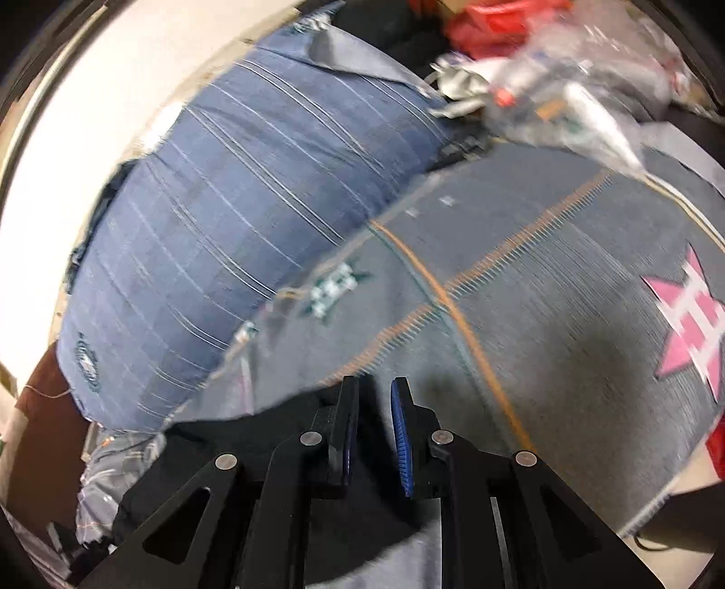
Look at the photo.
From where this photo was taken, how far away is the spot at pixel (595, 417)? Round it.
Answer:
10 centimetres
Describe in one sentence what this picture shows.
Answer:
A black two-fingered gripper is held over a bed with a denim-look cover, a black cloth, a large blue striped pillow and some plastic bags.
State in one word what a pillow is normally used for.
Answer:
Sleeping
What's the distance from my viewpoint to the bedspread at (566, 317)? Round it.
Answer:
14 centimetres
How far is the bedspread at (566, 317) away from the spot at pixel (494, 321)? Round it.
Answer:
5 centimetres
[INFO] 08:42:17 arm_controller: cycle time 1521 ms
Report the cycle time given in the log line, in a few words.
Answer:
1521 ms
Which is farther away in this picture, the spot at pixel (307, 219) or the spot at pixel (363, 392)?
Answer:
the spot at pixel (307, 219)
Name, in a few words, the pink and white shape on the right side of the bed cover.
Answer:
A star
